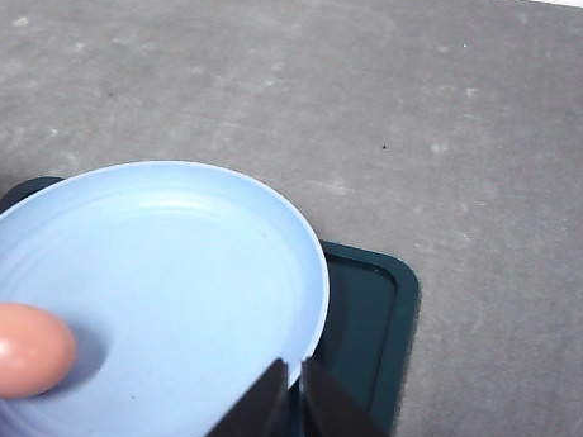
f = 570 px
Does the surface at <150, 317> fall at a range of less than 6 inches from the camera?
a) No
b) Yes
a)

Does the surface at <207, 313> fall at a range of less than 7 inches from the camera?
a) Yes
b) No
b)

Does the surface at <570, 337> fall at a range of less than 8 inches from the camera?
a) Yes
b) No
b)

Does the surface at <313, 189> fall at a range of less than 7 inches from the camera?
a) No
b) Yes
a)

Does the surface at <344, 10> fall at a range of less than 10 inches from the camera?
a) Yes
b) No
b)

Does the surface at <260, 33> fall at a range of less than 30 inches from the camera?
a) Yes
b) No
a)

